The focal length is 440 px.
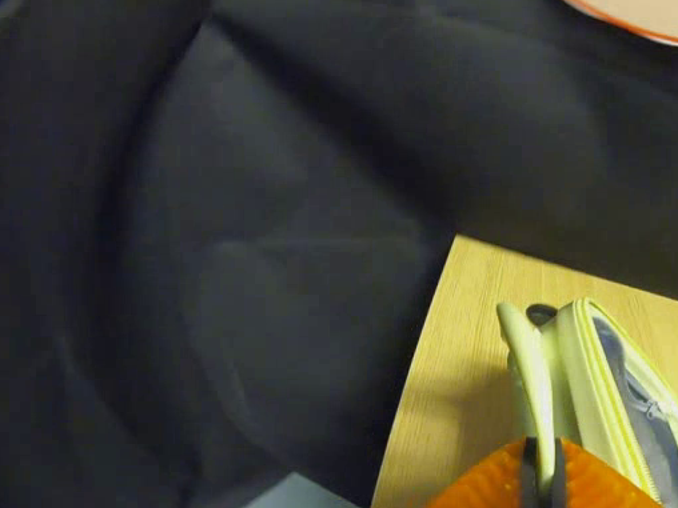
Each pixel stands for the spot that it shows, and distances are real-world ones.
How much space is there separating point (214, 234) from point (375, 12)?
36.1cm

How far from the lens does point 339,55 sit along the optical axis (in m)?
0.46

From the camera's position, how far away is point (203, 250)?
0.58 metres

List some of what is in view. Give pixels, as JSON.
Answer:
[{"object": "wooden table", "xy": [450, 383]}]

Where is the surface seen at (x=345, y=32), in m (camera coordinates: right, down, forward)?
(-0.022, -0.280, 0.437)

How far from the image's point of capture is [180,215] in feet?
1.78

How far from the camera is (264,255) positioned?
1.948 feet

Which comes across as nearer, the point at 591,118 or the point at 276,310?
the point at 591,118

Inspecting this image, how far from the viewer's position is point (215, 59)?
1.514 feet

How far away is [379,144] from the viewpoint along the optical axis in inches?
20.31

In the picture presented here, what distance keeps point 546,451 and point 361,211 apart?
0.48m

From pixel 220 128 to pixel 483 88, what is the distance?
1.049 ft

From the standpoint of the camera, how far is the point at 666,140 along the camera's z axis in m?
0.37

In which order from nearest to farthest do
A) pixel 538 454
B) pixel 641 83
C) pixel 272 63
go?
pixel 538 454, pixel 641 83, pixel 272 63

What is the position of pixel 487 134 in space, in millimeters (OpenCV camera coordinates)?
(166, -165, 468)

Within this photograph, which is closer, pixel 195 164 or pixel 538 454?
pixel 538 454

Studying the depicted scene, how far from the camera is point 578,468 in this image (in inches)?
3.62

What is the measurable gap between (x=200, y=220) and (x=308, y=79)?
0.24 m
